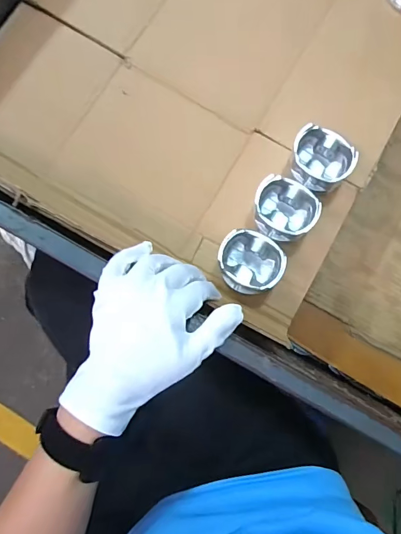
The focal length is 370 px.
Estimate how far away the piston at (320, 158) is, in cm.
46.2
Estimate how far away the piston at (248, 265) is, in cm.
43.9
